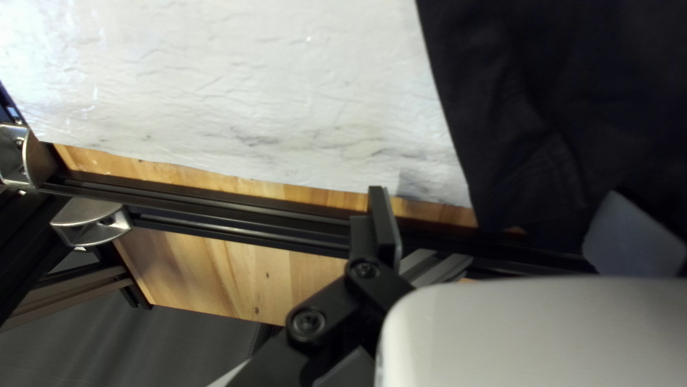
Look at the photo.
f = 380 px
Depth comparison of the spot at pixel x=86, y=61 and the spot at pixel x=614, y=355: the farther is the spot at pixel x=86, y=61.
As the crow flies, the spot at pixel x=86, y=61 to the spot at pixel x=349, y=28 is 11 cm.
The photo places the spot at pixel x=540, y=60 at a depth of 13 cm.
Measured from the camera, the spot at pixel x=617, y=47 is 12 cm away.
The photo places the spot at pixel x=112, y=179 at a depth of 22 cm.
